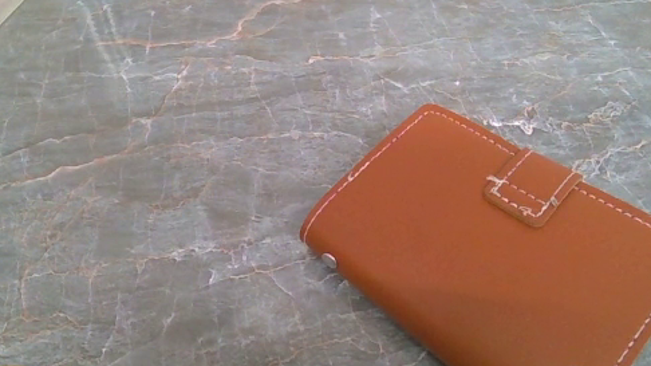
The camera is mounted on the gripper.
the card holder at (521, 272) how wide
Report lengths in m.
0.103
